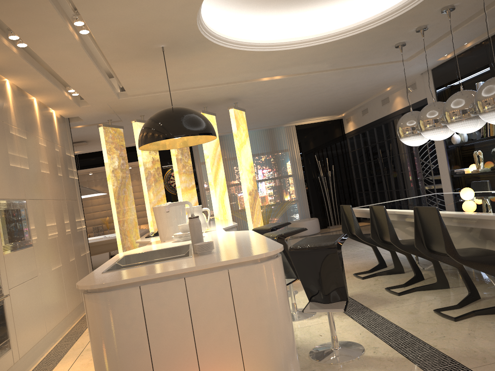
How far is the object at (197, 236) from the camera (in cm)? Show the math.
Endpoints: (189, 218), (195, 252)
True span ≈ 20.0 cm
Apparent span = √((195 − 189)² + (252 − 218)²) = 35 px
Focal length ≈ 430 px
Depth = focal length × true span ÷ apparent span = 430 × 20.0 ÷ 35 = 245.7 cm
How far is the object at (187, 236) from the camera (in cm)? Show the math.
Endpoints: (172, 235), (206, 235)
True span ≈ 27.7 cm
Apparent span = 206 − 172 = 34 px
Depth = focal length × true span ÷ apparent span = 430 × 27.7 ÷ 34 = 350.3 cm
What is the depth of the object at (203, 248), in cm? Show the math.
Endpoints: (194, 249), (214, 246)
True span ≈ 11.4 cm
Apparent span = √((214 − 194)² + (249 − 246)²) = 20 px
Depth = focal length × true span ÷ apparent span = 430 × 11.4 ÷ 20 = 245.1 cm
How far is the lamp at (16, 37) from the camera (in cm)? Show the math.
Endpoints: (6, 29), (26, 47)
True span ≈ 21.0 cm
Apparent span = √((26 − 6)² + (47 − 29)²) = 27 px
Depth = focal length × true span ÷ apparent span = 430 × 21.0 ÷ 27 = 334.4 cm
